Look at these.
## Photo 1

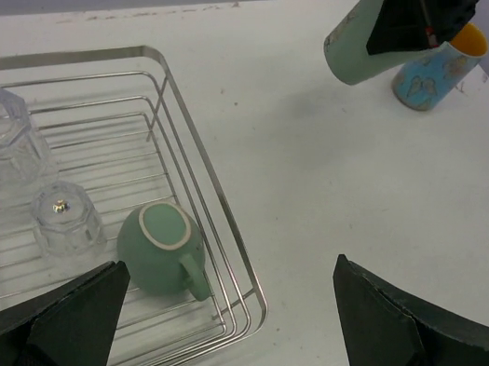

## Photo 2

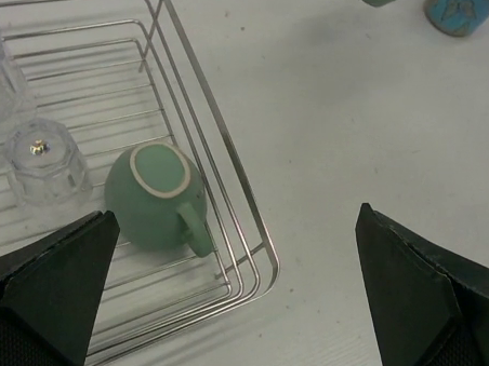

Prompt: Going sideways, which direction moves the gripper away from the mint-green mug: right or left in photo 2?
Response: right

